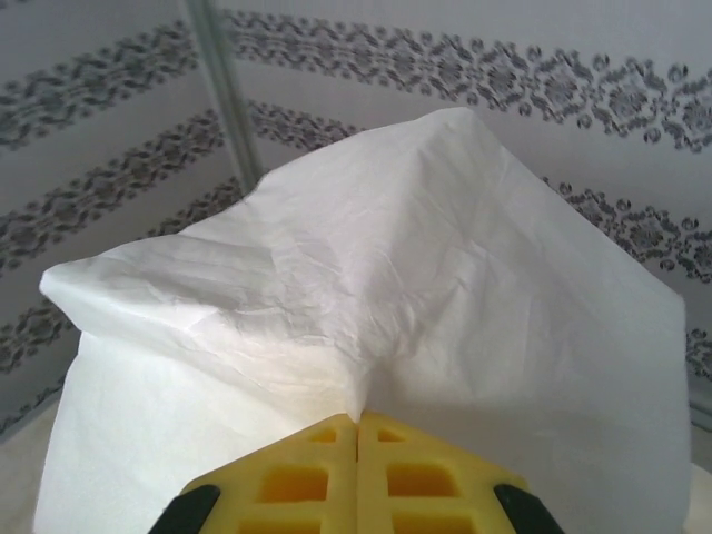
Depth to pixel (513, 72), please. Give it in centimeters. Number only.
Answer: 44.1
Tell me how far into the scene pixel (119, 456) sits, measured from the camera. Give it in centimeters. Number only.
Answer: 11.9
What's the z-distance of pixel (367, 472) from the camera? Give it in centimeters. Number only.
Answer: 6.7
